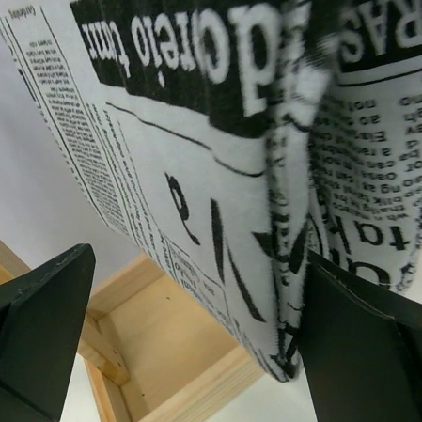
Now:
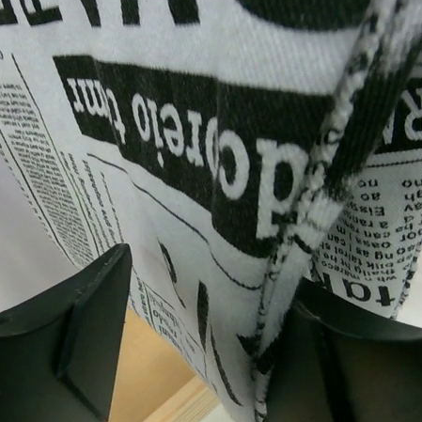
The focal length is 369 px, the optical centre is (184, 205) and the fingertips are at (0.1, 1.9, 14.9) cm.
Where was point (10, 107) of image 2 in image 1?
[45, 65]
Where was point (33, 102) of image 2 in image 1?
[61, 56]
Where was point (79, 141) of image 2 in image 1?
[98, 90]
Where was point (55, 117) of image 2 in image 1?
[79, 68]
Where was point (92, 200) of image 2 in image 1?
[115, 152]
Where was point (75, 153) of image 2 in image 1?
[97, 103]
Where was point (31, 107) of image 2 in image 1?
[61, 61]
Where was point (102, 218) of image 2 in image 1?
[125, 170]
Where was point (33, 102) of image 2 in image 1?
[61, 56]
